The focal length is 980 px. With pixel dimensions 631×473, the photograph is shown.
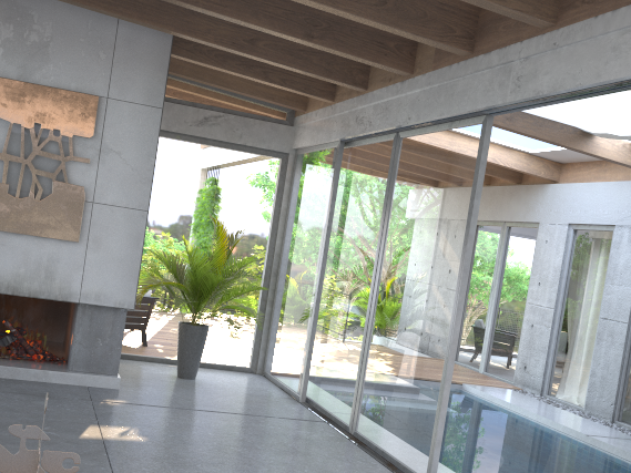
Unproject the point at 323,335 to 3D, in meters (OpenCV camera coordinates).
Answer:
(0.08, 1.01, 10.03)

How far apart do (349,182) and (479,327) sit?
6.87 m

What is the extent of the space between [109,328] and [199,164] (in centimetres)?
286

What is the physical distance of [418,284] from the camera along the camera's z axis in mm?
7772

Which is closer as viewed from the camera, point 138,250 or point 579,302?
point 138,250

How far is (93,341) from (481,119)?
4.44m

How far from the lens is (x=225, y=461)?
6.99 metres

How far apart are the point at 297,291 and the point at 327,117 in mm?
1926

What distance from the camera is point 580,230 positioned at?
13.5 meters

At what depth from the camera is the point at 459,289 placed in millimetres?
6992

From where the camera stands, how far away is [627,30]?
5.18 metres

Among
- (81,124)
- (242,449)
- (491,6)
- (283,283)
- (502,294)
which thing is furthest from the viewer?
(502,294)

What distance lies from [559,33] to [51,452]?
12.3 ft

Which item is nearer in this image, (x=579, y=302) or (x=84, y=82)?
(x=84, y=82)

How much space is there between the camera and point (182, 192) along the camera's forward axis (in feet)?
38.1

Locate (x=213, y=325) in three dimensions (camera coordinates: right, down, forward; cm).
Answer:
(-121, 106, 1176)

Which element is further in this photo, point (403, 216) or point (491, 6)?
point (403, 216)

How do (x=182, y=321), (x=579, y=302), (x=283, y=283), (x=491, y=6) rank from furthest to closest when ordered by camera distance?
1. (x=579, y=302)
2. (x=283, y=283)
3. (x=182, y=321)
4. (x=491, y=6)

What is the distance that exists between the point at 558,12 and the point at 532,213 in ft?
29.9

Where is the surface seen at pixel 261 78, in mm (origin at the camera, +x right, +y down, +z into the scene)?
(-542, -1593, 10119)

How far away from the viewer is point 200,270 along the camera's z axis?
34.2ft

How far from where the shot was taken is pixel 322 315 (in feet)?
33.4

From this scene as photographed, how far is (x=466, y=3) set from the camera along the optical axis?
7004mm
